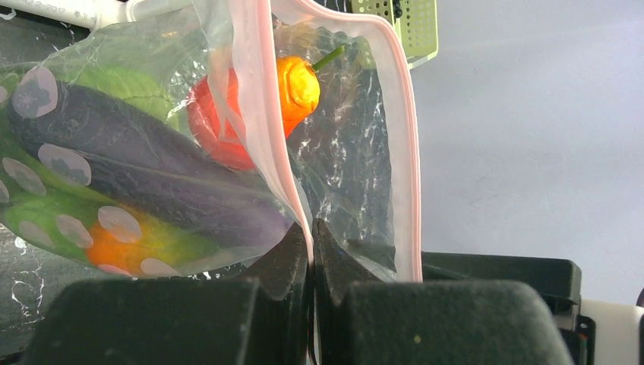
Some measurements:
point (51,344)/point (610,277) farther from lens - Point (610,277)
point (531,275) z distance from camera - 6.9 in
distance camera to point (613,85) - 23.7 in
